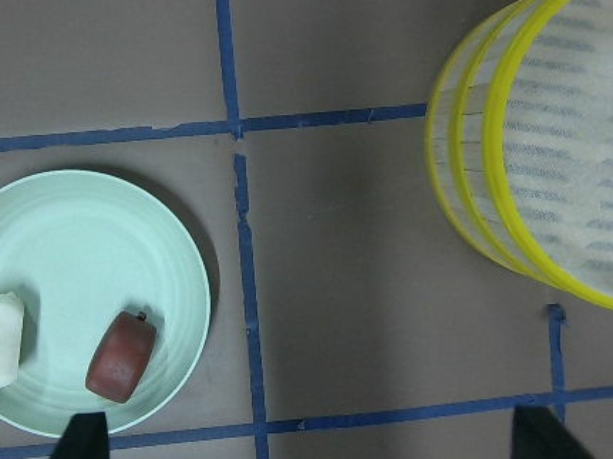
Query: i need the depth for the spot at pixel (435, 259)
Report lengths in centimeters. Leave out the unit.
Result: 53.4
Query: Compute the depth of the spot at pixel (104, 216) in camera coordinates. Report lengths in centimeters. Leave out the unit.
Result: 49.5
Query: For this image, determine the depth of the spot at pixel (408, 253). Report lengths in centimeters. Leave out the unit.
Result: 53.1
Query: Where along the depth axis is the spot at pixel (598, 201), counting from the camera in centimeters? Leave out the unit.
Result: 44.7
